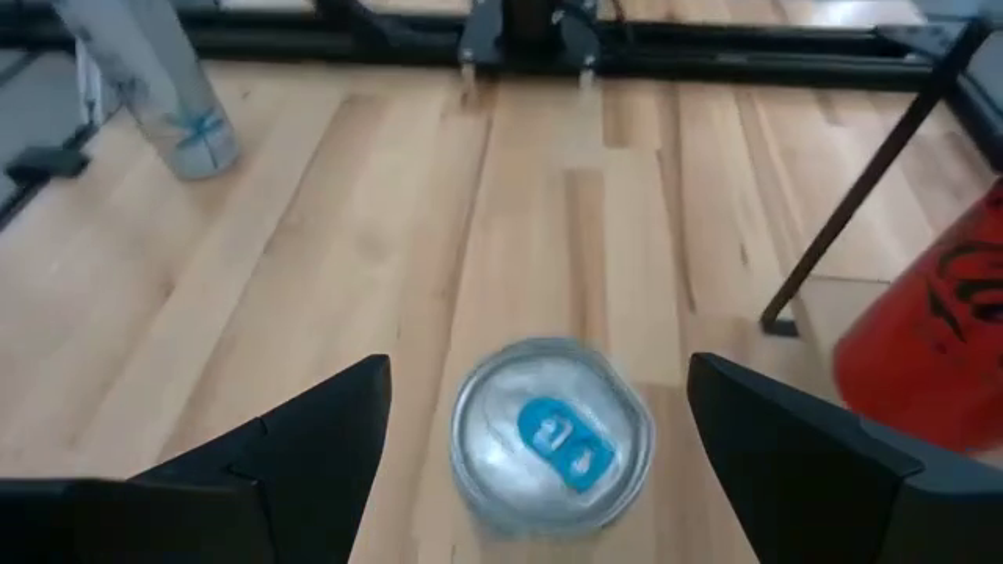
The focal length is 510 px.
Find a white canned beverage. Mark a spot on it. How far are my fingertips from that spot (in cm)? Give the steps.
Where the fingertips would meet: at (547, 371), depth: about 10.9 cm
White canned beverage: at (130, 32), depth: about 30.4 cm
Forward = object depth - fingertip depth = 30.4 - 10.9 = 19.5 cm
Right of the fingertips: about -23.1 cm
Down from the fingertips: about -17.1 cm
Straight-line distance = sqrt(forward^2 + right^2 + down^2) = sqrt(19.5^2 + (-23.1)^2 + (-17.1)^2) = 34.7 cm
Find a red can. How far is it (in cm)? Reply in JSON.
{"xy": [917, 361], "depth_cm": 18.2}
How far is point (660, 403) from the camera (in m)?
0.275
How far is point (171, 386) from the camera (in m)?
0.284
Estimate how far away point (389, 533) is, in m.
0.237
